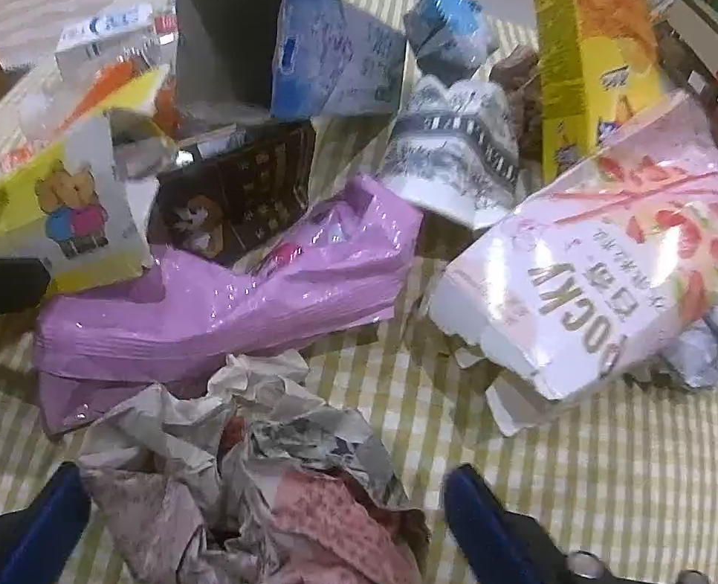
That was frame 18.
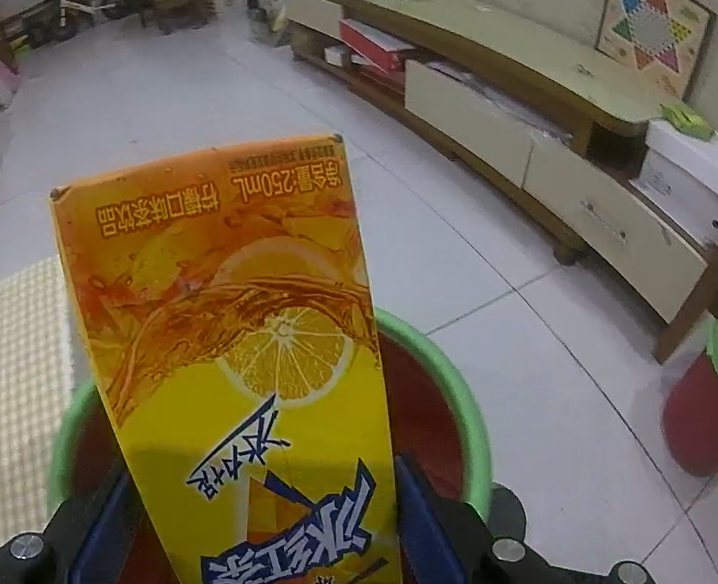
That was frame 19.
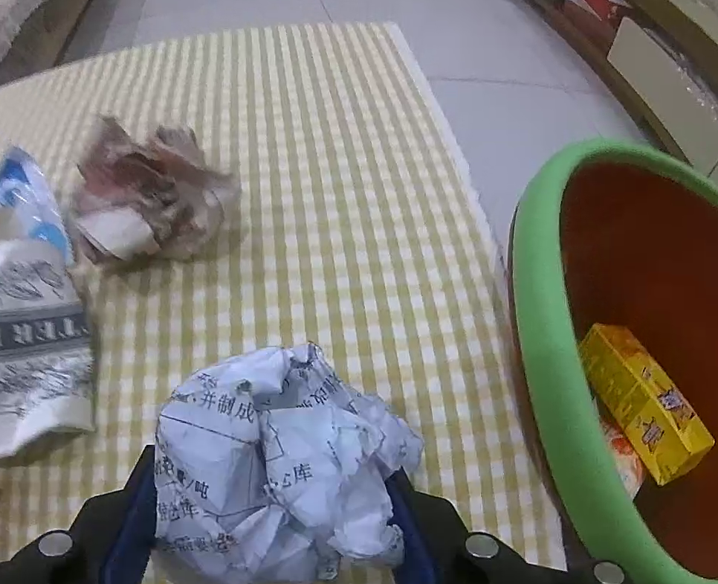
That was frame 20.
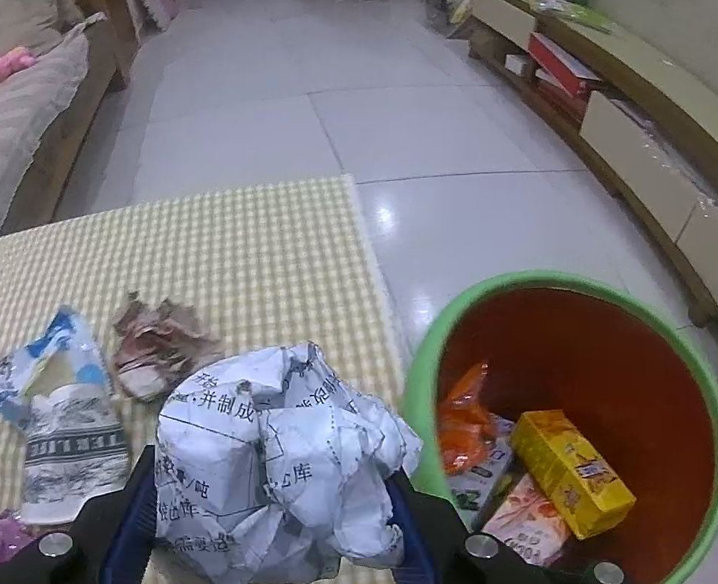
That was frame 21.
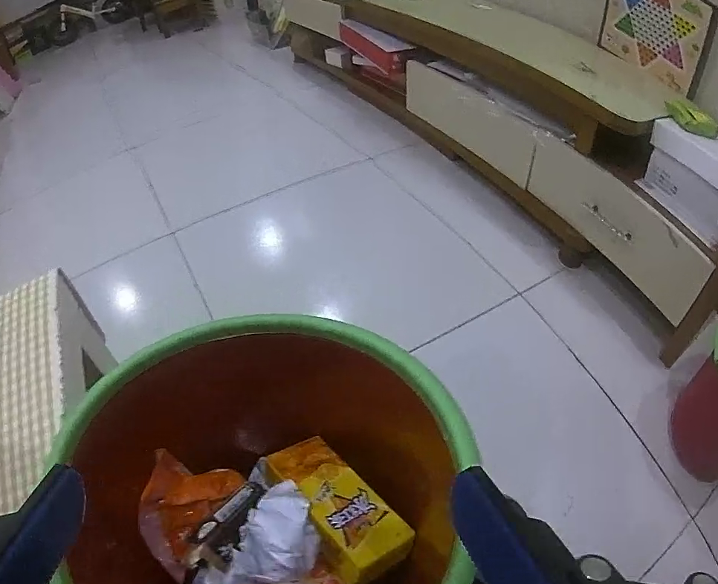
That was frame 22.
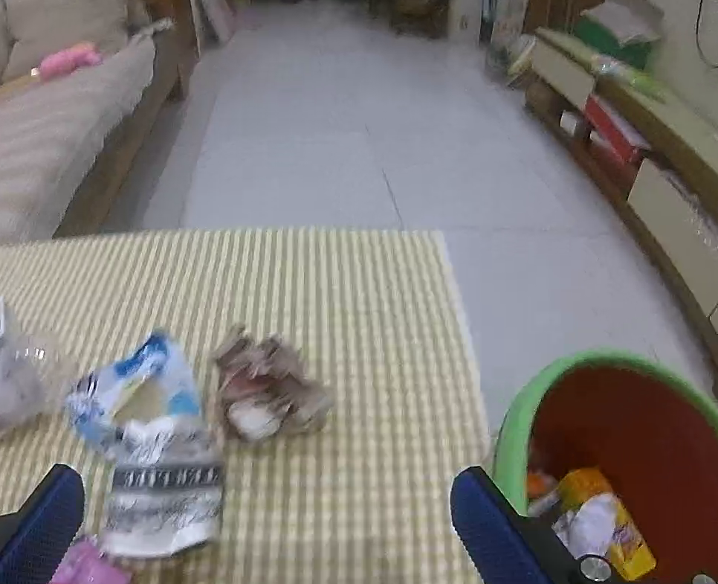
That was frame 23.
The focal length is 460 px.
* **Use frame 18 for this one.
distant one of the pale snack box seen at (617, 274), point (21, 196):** the pale snack box seen at (617, 274)
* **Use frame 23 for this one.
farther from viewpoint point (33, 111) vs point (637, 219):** point (637, 219)
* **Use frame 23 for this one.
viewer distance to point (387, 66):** 2209 mm
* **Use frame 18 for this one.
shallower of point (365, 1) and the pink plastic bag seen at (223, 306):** the pink plastic bag seen at (223, 306)
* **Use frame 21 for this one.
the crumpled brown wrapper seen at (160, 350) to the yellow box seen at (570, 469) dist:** 332 mm
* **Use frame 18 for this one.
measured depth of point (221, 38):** 106 mm
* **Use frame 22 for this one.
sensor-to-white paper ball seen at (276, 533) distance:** 279 mm
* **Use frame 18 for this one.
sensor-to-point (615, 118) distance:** 161 mm
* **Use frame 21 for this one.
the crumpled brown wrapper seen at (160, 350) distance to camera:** 252 mm
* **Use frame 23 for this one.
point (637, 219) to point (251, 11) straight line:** 3522 mm
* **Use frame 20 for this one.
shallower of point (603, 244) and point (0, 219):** point (0, 219)
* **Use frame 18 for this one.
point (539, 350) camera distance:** 117 mm
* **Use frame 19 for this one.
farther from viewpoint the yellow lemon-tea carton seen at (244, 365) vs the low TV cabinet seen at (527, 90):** the low TV cabinet
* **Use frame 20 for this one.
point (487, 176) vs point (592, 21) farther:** point (592, 21)
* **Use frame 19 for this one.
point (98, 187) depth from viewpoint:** 68 mm
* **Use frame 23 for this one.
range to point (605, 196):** 1451 mm
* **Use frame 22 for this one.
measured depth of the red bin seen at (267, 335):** 297 mm
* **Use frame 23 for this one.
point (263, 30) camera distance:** 2813 mm
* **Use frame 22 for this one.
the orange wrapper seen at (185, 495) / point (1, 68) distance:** 3605 mm
